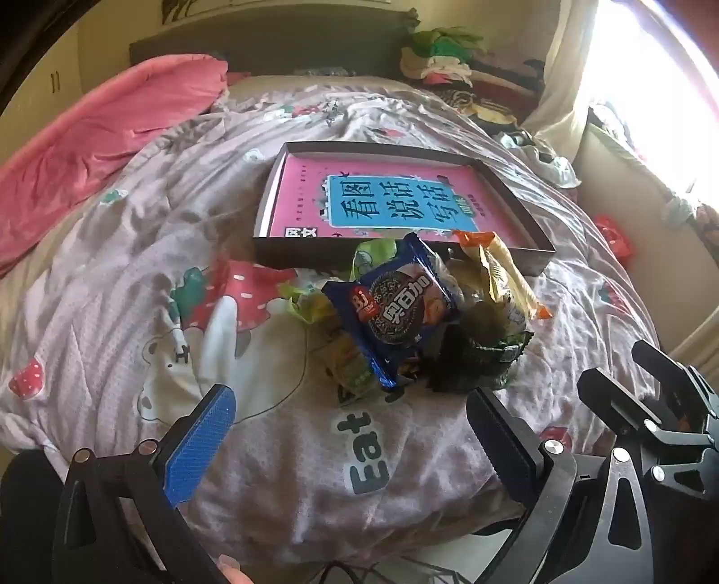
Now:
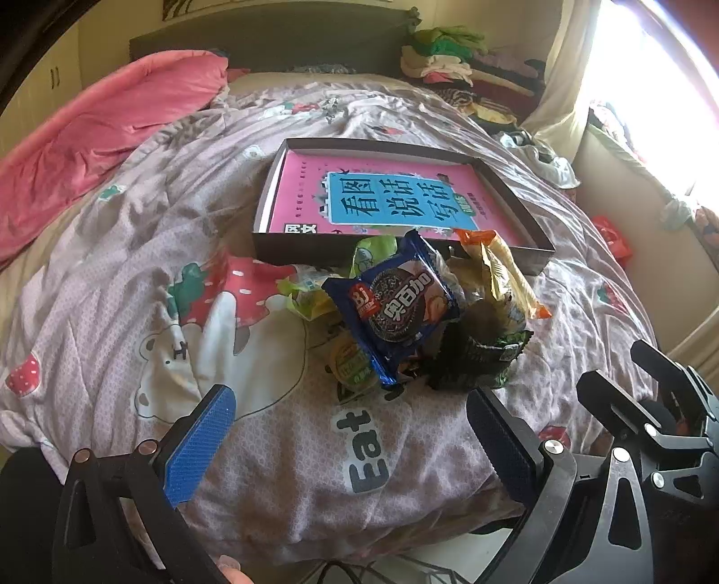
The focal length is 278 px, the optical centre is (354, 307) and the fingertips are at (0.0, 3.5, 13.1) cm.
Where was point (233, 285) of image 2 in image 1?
[234, 289]
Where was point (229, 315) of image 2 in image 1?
[231, 319]
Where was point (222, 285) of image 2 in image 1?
[223, 289]
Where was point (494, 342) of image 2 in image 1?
[494, 343]
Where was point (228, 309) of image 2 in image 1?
[229, 313]
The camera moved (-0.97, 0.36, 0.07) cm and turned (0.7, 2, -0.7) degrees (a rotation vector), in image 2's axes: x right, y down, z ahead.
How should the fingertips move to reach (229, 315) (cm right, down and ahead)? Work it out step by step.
Match in image 1: (231, 319)
Lens distortion: too large to triangulate
Estimated depth ≈ 18.2 cm
Right of the camera ≈ -8.7 cm
Down from the camera ≈ 0.6 cm
From the fingertips = (right, down, depth) - fingertips = (-8.7, 0.6, 18.2) - (0.0, 3.5, 13.1) = (-8.7, -2.9, 5.1) cm
Would closing now pinch that exact spot? no
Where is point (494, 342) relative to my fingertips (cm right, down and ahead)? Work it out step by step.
Match in image 1: (494, 343)
Lens distortion: too large to triangulate
Estimated depth ≈ 16.9 cm
Right of the camera ≈ 9.5 cm
Down from the camera ≈ 2.3 cm
From the fingertips = (right, down, depth) - fingertips = (9.5, 2.3, 16.9) - (0.0, 3.5, 13.1) = (9.5, -1.2, 3.8) cm
Would closing now pinch that exact spot? no
